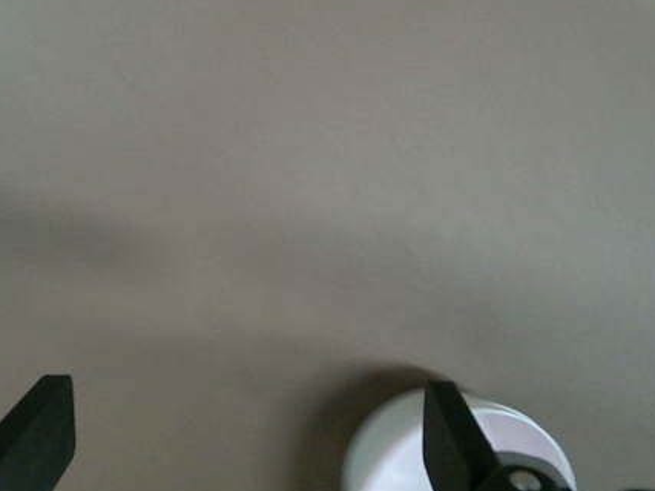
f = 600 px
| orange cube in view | False |
